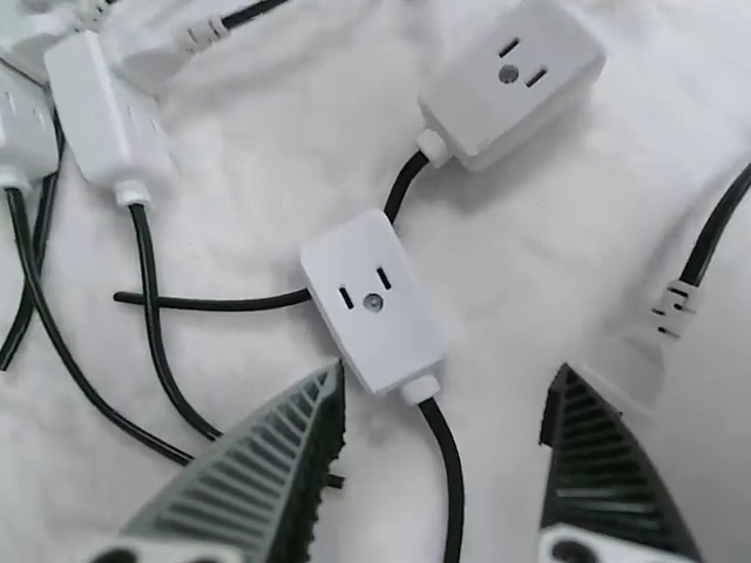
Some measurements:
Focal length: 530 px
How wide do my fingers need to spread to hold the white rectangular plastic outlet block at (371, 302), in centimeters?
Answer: about 2.9 centimeters
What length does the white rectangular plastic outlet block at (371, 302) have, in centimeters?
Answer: about 4.9 centimeters
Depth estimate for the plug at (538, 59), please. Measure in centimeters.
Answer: about 14.9 centimeters
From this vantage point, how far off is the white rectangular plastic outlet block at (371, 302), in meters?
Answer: about 0.154 meters
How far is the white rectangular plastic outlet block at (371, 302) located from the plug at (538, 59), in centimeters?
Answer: about 8.3 centimeters
